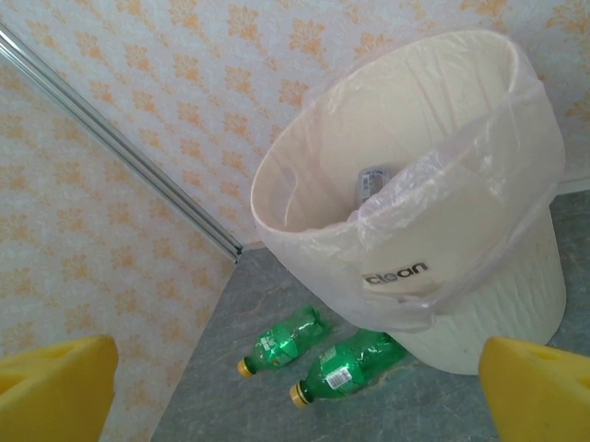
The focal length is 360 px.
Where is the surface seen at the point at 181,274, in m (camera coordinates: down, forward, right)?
(0.136, 0.859, -0.281)

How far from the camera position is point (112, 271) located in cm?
73.9

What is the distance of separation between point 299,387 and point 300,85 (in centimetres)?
44.2

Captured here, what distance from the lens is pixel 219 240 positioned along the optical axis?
93.9 centimetres

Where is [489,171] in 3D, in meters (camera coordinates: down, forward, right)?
(-0.026, 0.200, 0.107)

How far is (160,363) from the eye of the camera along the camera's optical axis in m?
0.782

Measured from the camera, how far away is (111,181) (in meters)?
0.770

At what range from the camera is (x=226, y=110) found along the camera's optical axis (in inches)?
25.19

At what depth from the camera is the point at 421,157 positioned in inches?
8.15

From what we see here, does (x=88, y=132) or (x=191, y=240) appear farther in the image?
(x=191, y=240)

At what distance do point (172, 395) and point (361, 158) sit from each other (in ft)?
1.940

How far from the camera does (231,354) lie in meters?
0.687

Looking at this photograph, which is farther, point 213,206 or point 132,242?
point 213,206

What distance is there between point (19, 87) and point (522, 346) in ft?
2.854

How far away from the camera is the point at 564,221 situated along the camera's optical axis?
472 mm

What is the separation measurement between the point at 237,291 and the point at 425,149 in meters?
0.528

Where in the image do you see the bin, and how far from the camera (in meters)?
(415, 212), 0.208 meters

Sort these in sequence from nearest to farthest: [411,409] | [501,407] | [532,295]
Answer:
[501,407] → [532,295] → [411,409]
